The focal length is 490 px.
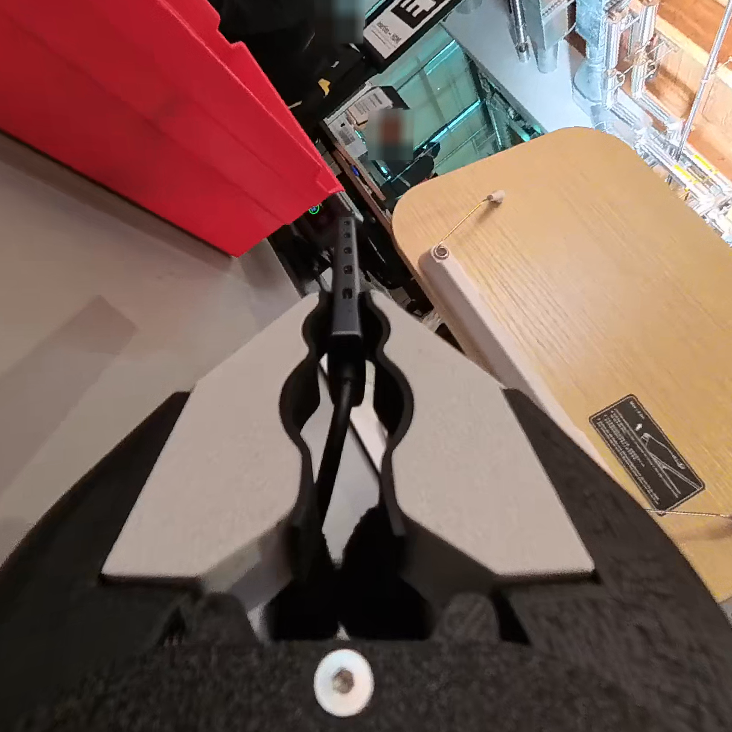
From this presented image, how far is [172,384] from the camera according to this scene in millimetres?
228

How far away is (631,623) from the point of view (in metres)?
0.06

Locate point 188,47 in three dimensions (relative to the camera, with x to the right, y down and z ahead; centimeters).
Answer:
(-8.7, -15.5, 22.8)

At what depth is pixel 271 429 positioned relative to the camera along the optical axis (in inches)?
3.40

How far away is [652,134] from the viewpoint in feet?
15.10

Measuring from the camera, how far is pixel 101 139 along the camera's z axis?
0.25 metres

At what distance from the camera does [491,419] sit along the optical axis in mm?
90

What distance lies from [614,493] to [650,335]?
327 mm

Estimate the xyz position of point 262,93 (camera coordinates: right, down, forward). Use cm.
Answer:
(-9.4, -24.4, 42.3)

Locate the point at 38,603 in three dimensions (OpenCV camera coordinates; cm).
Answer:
(-4.1, 2.9, 6.0)

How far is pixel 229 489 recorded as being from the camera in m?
0.07

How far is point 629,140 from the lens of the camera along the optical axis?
15.461 feet

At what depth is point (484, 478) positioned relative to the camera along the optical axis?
78 millimetres

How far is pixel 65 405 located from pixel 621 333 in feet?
1.13

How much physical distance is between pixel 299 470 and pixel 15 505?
10.8 cm
